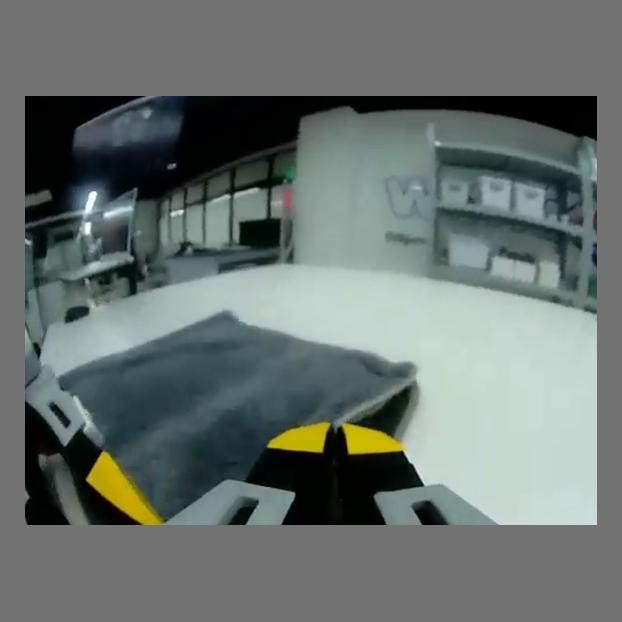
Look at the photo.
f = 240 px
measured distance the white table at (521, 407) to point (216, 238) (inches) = 198.0
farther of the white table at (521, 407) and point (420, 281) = point (420, 281)
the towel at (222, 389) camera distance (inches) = 9.4
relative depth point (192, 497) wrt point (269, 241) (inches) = -118.5
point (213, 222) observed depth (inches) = 173.8
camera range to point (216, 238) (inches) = 176.1
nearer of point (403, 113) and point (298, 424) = point (298, 424)
